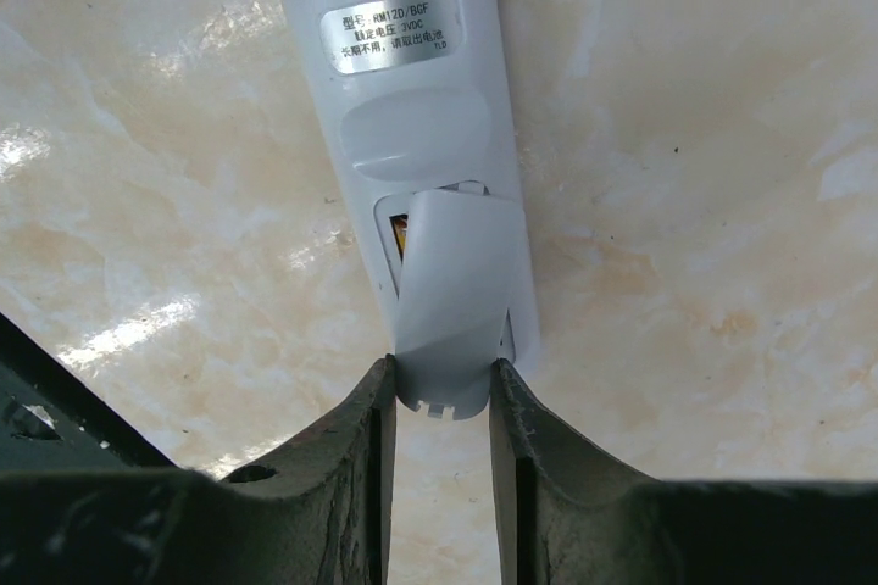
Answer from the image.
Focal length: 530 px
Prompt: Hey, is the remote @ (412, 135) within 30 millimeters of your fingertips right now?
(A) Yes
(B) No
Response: B

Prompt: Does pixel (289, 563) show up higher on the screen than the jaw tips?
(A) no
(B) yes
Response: A

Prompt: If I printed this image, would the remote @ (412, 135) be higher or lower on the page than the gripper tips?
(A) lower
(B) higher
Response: B

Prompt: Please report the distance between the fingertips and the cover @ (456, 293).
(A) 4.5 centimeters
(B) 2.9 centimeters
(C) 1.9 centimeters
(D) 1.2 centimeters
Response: B

